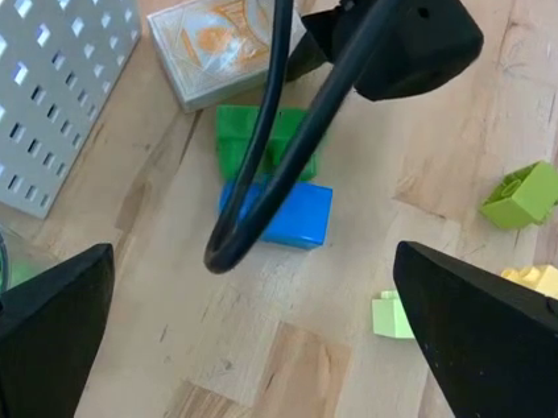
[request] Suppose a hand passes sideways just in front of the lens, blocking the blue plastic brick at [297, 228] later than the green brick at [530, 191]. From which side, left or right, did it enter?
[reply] Right
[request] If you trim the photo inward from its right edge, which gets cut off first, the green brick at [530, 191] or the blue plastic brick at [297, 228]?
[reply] The green brick
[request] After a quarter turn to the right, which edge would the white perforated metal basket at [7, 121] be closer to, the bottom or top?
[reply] Top
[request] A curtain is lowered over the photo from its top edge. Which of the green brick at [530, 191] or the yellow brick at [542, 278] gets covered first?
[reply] The green brick
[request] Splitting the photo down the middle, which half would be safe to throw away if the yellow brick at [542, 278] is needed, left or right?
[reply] Left
